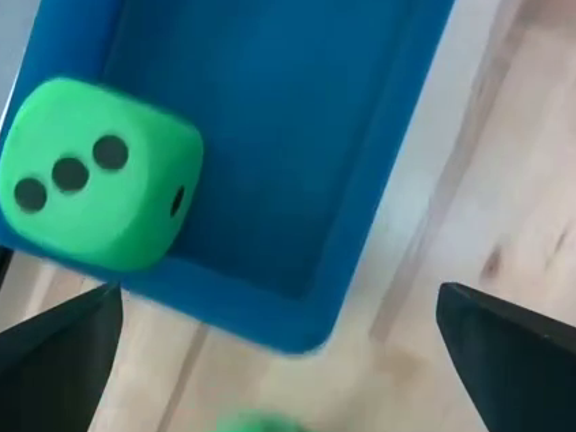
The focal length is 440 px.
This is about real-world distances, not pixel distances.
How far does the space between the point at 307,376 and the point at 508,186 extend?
16.3 centimetres

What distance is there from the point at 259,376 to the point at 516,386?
0.689ft

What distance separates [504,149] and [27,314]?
0.316 meters

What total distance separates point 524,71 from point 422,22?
6.5 centimetres

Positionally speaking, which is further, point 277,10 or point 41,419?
point 277,10

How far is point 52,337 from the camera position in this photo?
0.071m

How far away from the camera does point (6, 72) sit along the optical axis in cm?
112.8

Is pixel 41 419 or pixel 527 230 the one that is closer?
pixel 41 419

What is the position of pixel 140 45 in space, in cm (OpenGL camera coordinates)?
(-9.1, 10.5, -26.3)

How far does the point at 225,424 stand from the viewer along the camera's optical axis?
27.5 cm

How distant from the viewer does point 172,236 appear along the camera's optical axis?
24.6 centimetres

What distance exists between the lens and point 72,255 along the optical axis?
0.197 m

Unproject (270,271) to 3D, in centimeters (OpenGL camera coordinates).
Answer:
(-1.2, -3.4, -27.1)

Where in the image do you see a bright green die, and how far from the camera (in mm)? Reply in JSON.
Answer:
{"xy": [96, 177], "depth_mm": 190}

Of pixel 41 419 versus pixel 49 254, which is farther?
pixel 49 254

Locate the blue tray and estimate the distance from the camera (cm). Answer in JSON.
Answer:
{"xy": [266, 135], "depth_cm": 26.7}

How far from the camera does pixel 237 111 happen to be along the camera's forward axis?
267 millimetres

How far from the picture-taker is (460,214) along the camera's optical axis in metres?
0.268

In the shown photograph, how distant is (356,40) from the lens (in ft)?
0.871
